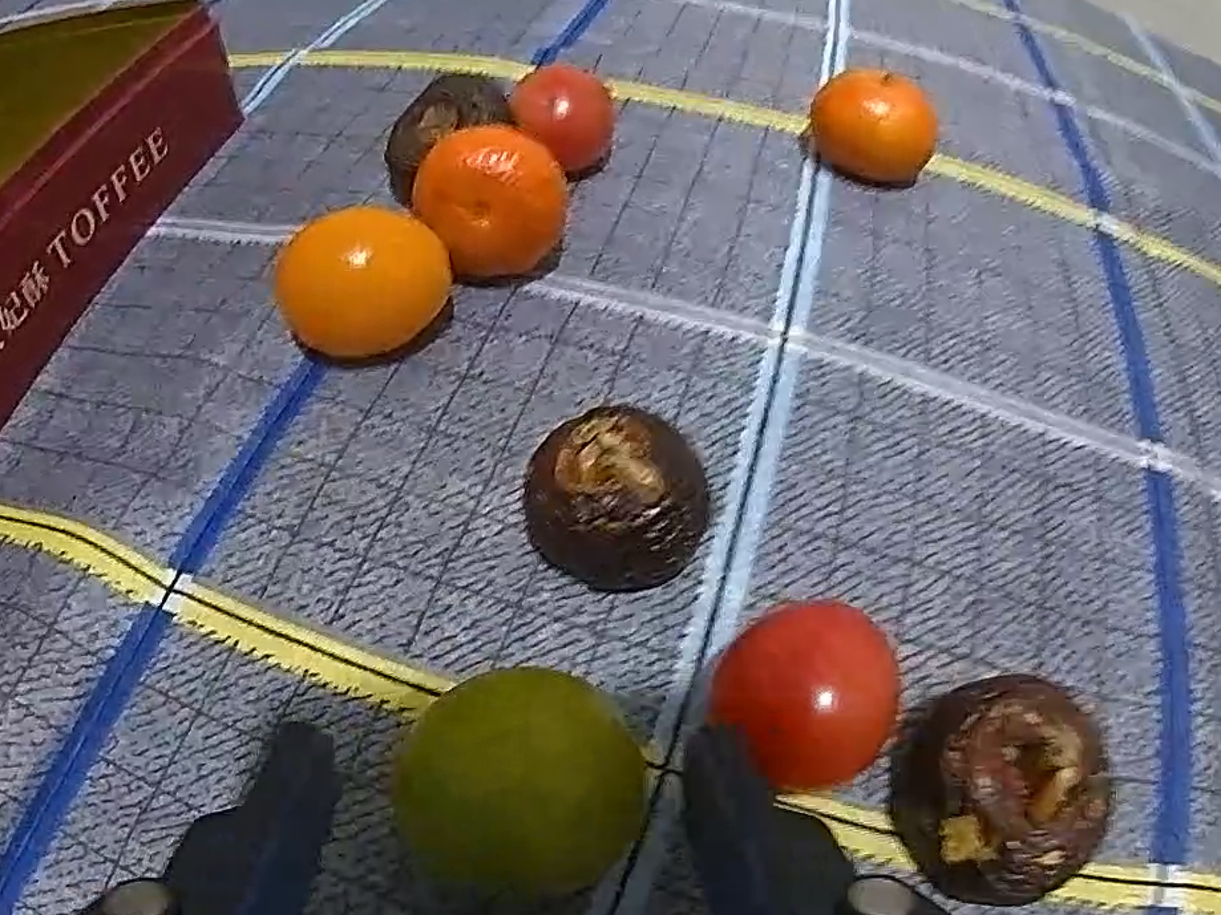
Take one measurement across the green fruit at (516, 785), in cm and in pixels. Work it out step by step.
Physical span ≈ 3.5 cm
Endpoints: (392, 785), (650, 785)
Span in pixels = 650 - 392 = 258 px
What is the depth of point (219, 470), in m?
0.172
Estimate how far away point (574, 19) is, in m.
0.292
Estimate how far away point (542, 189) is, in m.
0.180
